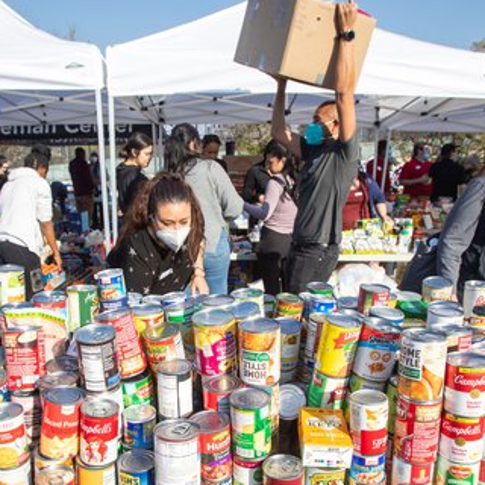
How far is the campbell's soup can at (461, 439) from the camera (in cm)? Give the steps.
Endpoints: (464, 417), (459, 464)
Physical size ≈ 12.2 cm
Apparent size = √((464 − 459)² + (464 − 417)²) = 47 px
Focal length ≈ 480 px
Distance from the camera = focal length × physical size / apparent size = 480 × 12.2 / 47 = 124.6 cm
